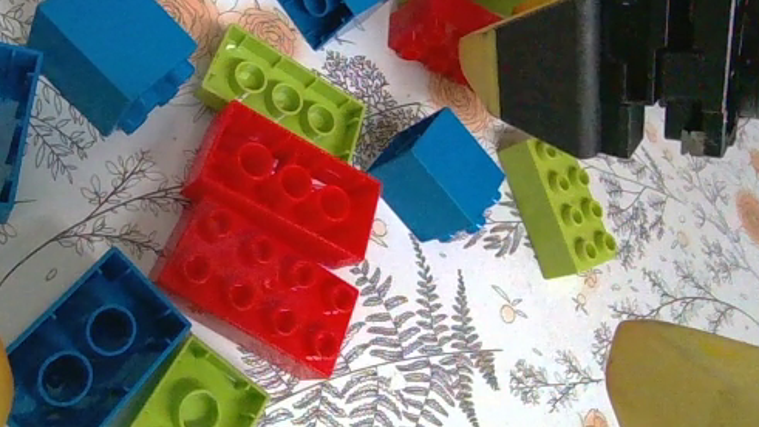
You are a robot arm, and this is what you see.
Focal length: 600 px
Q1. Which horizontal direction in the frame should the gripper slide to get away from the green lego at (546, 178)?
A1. Left.

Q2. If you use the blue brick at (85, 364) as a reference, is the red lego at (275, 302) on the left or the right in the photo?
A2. Right.

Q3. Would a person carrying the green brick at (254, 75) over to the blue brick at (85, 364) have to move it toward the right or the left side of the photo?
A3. Left.

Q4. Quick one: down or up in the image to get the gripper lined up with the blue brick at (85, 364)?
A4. Down.

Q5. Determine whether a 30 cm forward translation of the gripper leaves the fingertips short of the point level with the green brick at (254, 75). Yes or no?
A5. No.

